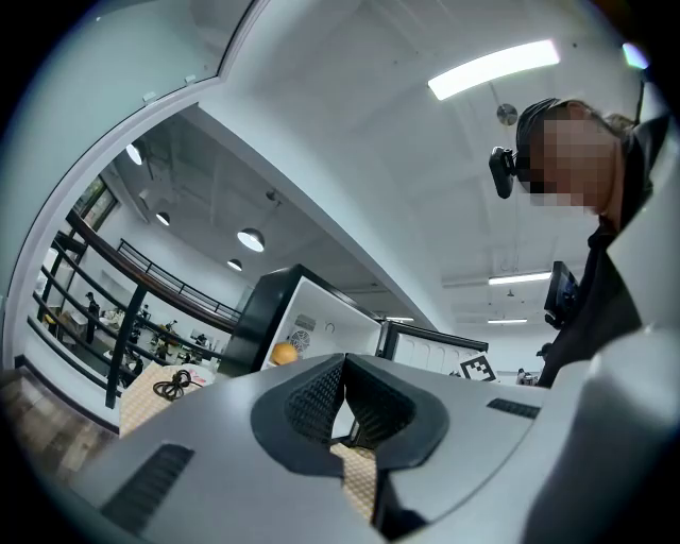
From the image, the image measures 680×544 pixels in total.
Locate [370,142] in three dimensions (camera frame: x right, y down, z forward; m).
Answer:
(0.421, -1.963, 1.993)

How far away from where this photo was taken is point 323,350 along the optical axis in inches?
25.44

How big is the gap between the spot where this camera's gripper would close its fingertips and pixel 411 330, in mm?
530

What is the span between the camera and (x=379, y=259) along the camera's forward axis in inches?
80.02

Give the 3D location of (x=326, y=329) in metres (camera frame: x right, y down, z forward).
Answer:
(-0.067, 0.246, 0.672)

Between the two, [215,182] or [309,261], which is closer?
[215,182]

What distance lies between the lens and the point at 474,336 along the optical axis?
466.9 centimetres

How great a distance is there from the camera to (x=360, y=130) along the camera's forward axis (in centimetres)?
185.7

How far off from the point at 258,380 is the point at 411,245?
3.108 metres

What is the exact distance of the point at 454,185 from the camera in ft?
6.875

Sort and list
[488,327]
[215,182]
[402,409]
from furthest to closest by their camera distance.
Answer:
[488,327], [215,182], [402,409]

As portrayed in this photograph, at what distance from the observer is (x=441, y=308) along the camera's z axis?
3.903 m

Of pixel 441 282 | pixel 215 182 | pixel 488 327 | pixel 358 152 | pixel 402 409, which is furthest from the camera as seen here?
pixel 488 327

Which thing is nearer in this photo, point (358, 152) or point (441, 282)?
point (358, 152)

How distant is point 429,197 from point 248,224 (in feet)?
13.332

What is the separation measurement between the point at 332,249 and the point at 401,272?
179.8 centimetres

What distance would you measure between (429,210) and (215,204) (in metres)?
4.954

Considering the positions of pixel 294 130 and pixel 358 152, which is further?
pixel 358 152

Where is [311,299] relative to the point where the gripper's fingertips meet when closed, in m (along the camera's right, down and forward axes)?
(-0.106, 0.030, 0.399)

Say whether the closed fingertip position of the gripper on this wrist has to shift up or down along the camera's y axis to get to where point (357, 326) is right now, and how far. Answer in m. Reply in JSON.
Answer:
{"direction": "down", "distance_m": 0.168}

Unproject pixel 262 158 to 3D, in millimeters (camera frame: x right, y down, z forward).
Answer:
(-656, -952, 1081)

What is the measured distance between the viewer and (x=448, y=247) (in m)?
3.118

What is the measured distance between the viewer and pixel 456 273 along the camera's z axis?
3656mm

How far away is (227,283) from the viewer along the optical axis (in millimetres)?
4787

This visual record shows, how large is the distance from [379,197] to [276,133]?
161.5cm

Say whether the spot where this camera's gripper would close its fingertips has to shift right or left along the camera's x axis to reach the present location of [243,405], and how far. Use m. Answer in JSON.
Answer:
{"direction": "left", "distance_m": 0.045}

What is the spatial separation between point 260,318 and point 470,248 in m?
3.957
